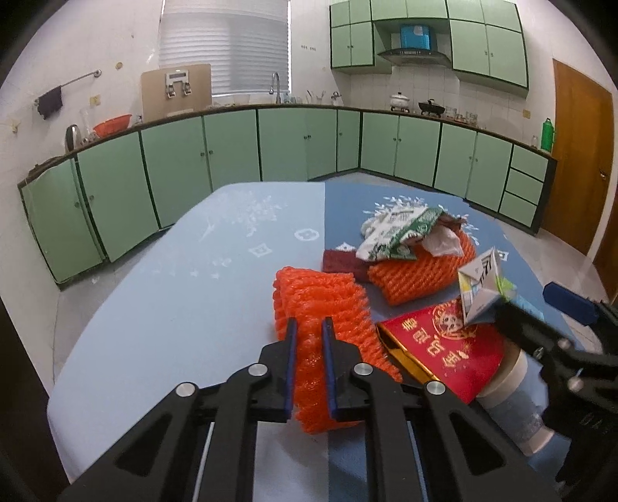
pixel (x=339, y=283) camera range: 0.158 m
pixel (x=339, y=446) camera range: 0.110 m
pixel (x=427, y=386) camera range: 0.065 m
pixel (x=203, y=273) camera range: 0.252 m
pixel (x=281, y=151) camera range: 1.789 m
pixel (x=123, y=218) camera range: 1.101 m
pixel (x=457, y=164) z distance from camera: 1.760 m
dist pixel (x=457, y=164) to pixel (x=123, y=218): 2.685 m
